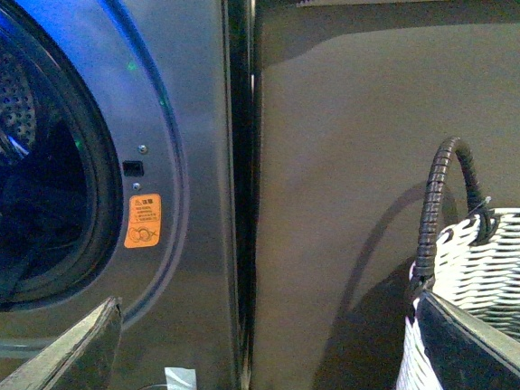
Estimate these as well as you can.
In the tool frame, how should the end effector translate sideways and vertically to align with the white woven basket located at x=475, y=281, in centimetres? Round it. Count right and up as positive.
24, -16

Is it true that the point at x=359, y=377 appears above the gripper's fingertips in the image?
no

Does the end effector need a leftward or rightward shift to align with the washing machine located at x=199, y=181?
left

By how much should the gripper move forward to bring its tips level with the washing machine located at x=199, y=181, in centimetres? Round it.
23

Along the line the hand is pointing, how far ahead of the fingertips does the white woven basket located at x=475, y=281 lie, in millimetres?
207

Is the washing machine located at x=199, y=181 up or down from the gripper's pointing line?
down

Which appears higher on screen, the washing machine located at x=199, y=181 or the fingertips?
the washing machine located at x=199, y=181

